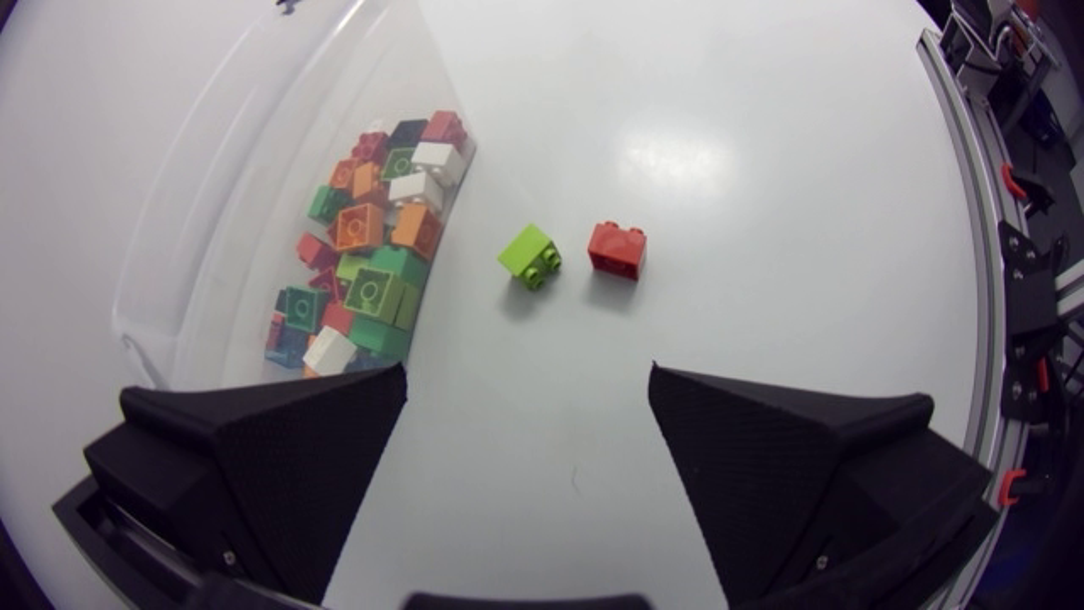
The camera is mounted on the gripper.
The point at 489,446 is 0.0 cm above the table.
